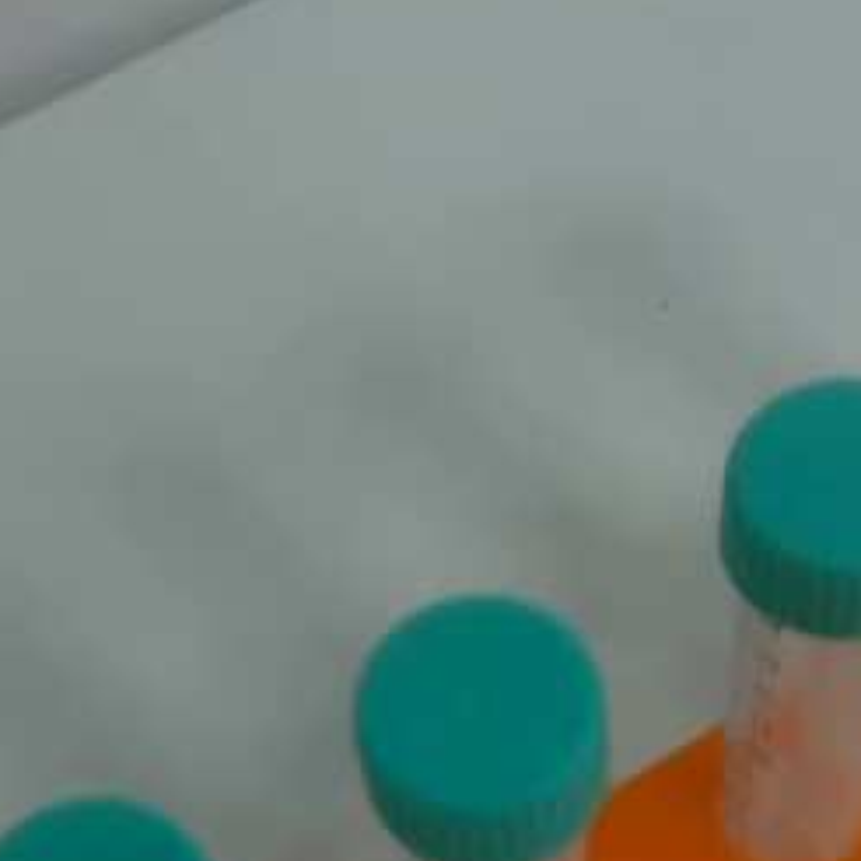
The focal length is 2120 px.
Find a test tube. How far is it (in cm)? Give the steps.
Pixel: (477, 698)
Opposite edges: (368, 790), (591, 812)
Span in pixels = √((591 − 368)² + (812 − 790)²) = 224 px
Real span ≈ 1.8 cm
Depth = focal length × real span / span in pixels = 2120 × 1.8 / 224 = 17.0 cm
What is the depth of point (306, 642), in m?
0.320
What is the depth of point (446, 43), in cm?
38.4
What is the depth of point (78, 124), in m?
0.377
